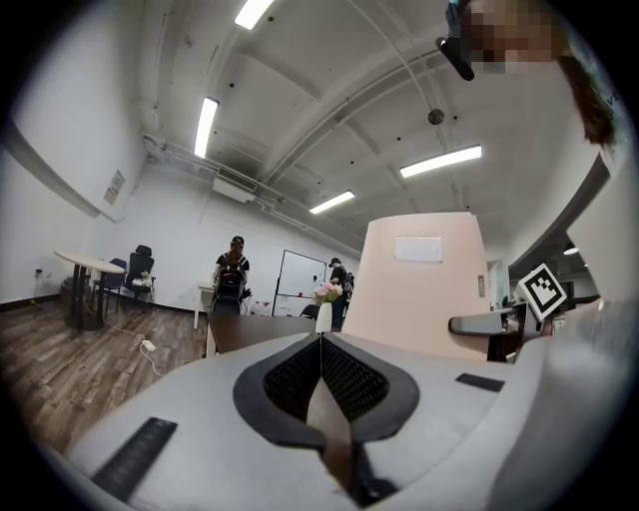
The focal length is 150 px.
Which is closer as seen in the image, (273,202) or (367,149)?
(367,149)

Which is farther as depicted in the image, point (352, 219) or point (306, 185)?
point (352, 219)

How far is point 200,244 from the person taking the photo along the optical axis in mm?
2926

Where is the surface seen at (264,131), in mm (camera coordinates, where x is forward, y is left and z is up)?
(2180, 1015, 2263)

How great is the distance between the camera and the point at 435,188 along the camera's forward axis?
120.55 inches

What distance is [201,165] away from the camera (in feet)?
8.09

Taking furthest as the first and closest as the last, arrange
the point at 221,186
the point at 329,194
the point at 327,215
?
the point at 327,215 → the point at 329,194 → the point at 221,186

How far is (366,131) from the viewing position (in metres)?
2.14

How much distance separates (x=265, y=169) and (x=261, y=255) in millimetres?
2157

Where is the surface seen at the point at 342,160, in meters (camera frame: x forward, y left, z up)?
(2.900, -0.482, 2.058)

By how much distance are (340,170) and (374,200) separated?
1.49 m

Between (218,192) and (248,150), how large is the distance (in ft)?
4.14

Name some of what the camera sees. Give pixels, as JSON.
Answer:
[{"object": "folder", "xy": [419, 288]}]

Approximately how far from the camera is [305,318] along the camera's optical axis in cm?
128.3

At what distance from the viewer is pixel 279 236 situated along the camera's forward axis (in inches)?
170.13

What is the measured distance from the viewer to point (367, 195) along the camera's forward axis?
3.96 m

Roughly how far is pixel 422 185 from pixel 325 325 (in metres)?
4.05

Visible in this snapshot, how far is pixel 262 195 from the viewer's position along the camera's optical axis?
11.411 ft
